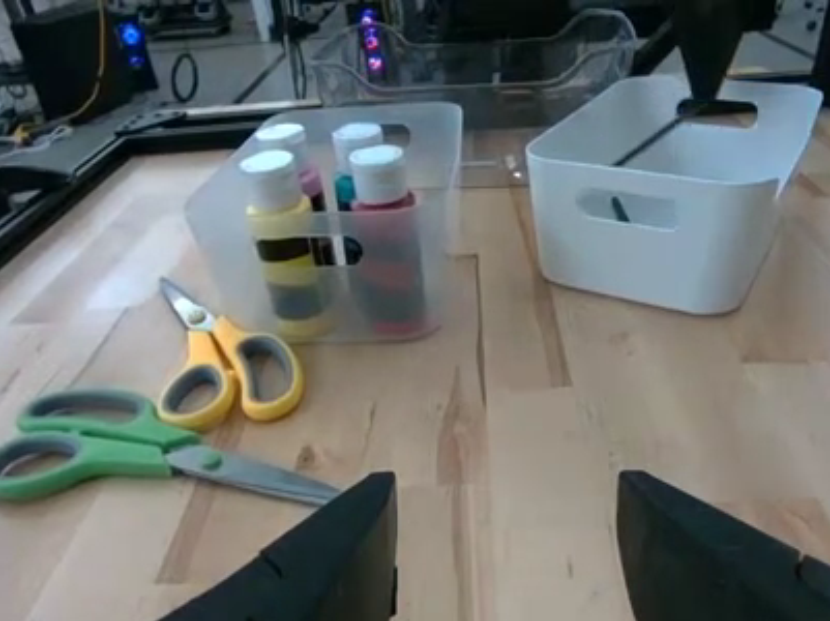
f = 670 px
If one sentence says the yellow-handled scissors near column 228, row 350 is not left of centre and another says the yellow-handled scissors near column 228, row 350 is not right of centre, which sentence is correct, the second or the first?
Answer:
the second
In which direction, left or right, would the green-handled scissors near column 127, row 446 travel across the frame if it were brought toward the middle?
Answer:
right
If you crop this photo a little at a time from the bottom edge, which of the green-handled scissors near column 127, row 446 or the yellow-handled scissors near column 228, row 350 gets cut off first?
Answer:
the green-handled scissors
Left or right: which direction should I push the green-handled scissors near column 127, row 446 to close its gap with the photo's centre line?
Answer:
right
